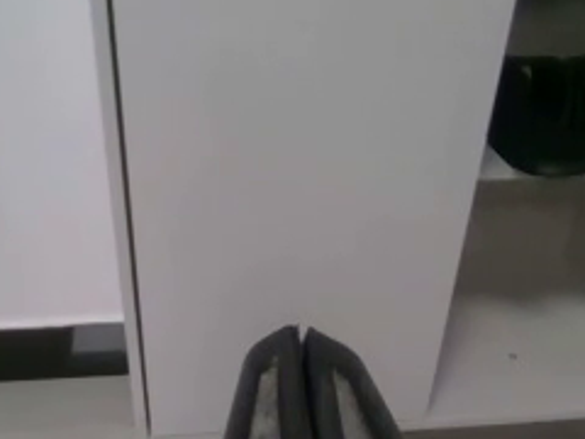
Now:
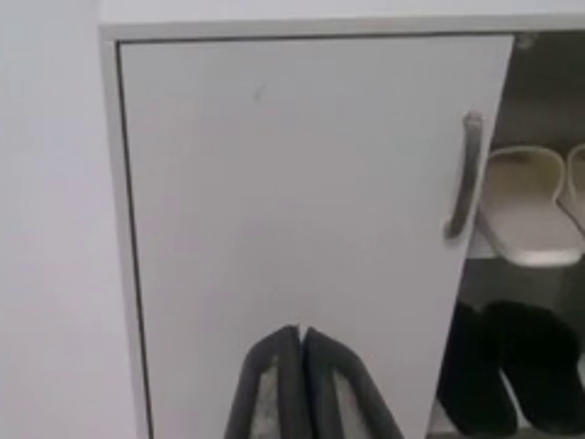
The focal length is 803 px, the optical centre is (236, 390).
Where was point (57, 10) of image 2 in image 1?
out of view
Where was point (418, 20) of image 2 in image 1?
out of view
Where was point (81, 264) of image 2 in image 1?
out of view
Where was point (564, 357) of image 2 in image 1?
out of view
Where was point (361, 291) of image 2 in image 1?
out of view
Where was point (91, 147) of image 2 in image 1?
out of view
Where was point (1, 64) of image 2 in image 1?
out of view
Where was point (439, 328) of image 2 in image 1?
out of view
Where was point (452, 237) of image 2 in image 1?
out of view
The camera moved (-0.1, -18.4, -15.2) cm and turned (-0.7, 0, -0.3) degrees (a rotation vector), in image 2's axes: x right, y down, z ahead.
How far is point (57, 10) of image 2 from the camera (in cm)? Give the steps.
Same point in image 1: out of view, so can't triangulate
Depth by eye ≈ 59.6 cm
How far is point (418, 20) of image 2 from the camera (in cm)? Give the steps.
Same point in image 1: out of view, so can't triangulate
Depth by eye ≈ 39.3 cm
